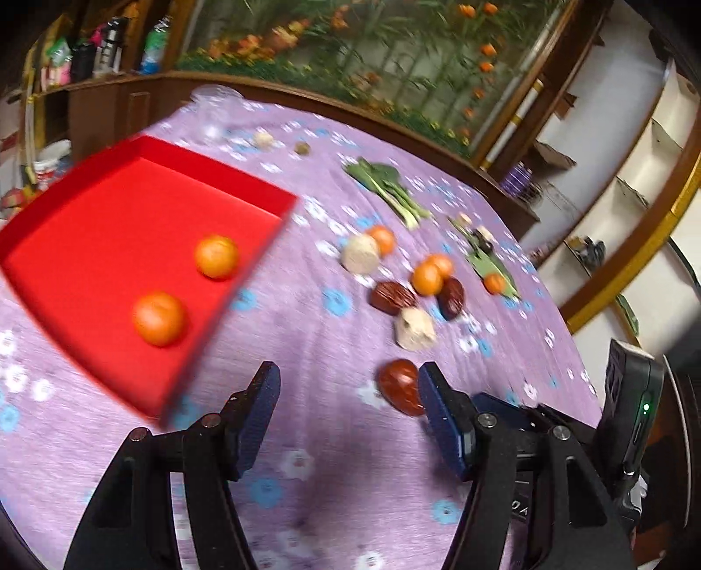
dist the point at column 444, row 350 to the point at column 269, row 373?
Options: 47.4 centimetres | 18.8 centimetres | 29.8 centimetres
18.8 centimetres
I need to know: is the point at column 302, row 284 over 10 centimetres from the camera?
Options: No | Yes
Yes
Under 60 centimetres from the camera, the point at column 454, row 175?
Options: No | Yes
No
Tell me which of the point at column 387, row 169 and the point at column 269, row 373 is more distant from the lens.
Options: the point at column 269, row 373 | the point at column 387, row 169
the point at column 387, row 169
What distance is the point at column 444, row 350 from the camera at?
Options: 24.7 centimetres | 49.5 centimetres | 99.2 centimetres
24.7 centimetres
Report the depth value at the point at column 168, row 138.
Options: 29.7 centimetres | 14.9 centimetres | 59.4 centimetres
29.7 centimetres
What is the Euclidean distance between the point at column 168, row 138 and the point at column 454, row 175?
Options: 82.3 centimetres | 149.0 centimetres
149.0 centimetres
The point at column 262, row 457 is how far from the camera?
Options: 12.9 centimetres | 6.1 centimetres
12.9 centimetres
